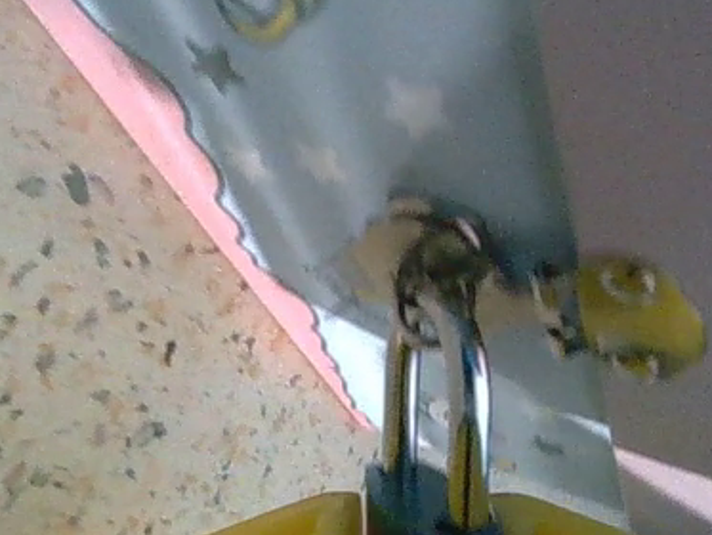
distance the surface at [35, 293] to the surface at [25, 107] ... 2.1 cm
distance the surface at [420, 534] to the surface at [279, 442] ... 6.7 cm
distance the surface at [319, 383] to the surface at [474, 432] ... 7.4 cm
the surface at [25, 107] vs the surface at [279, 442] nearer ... the surface at [25, 107]
